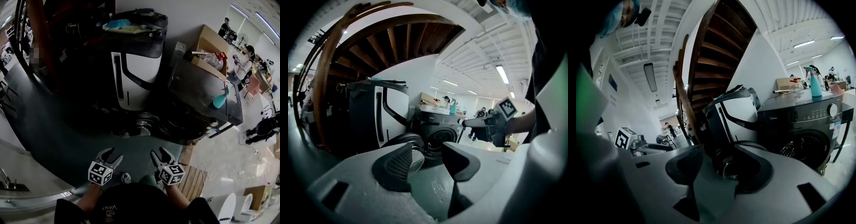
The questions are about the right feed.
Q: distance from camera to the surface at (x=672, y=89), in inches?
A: ~103.1 in
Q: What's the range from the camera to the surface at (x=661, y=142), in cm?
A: ~202.7 cm
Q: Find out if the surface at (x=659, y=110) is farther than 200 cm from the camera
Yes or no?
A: yes
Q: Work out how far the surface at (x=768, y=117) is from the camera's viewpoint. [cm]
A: ~36.5 cm
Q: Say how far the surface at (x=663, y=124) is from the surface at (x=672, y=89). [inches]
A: ~108.5 in
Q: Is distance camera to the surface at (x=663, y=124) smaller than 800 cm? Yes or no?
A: yes
